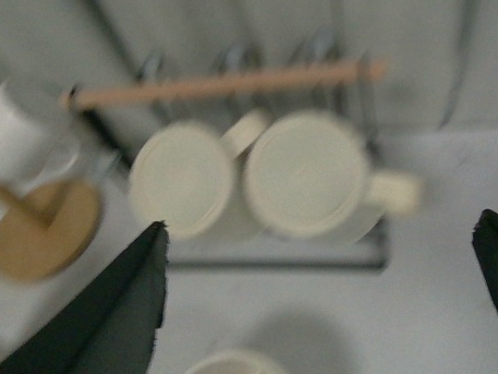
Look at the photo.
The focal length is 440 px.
To set a block down between the cup and the white mug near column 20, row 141 in the image, which side of the white mug should it go on, right or left?
1. left
2. right
2. right

When passing the cup over to the white mug, does the object travel rightward in the photo?
1. no
2. yes
1. no

